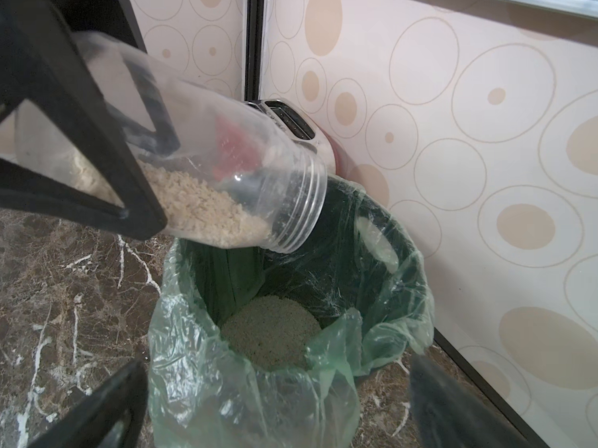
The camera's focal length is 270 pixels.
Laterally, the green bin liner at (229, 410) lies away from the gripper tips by 2.5 cm to the left.
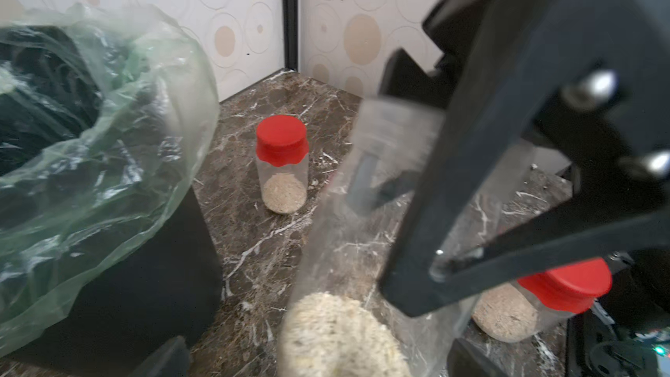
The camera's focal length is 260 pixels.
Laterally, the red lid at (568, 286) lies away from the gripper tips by 21.3 cm to the right.
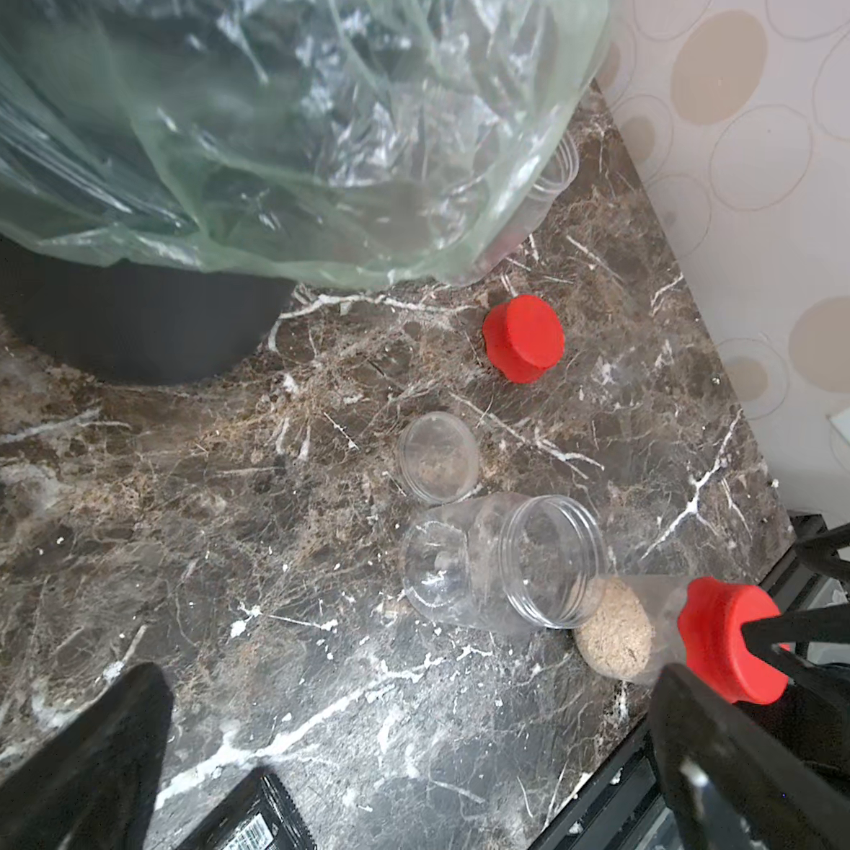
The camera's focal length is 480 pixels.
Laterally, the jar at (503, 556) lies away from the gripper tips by 4.7 cm to the right.
